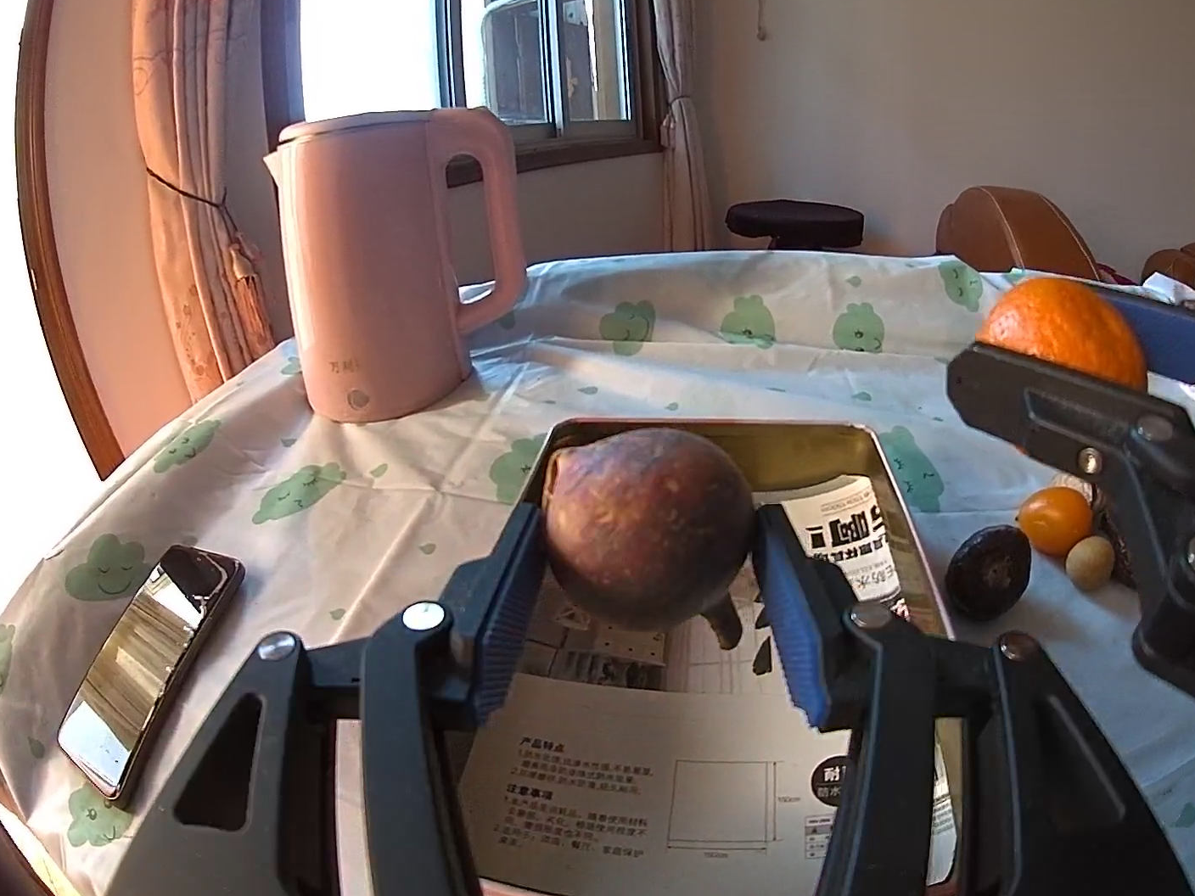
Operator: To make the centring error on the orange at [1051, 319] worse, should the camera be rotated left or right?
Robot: left
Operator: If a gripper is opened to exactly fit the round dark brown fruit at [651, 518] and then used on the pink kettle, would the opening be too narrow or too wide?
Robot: too narrow
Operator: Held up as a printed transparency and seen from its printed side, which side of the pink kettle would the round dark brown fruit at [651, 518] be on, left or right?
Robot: right
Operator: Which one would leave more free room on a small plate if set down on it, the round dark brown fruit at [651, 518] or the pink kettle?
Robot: the round dark brown fruit
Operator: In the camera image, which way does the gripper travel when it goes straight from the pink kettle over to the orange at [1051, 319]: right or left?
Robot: right
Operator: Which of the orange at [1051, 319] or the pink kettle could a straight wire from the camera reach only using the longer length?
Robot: the pink kettle
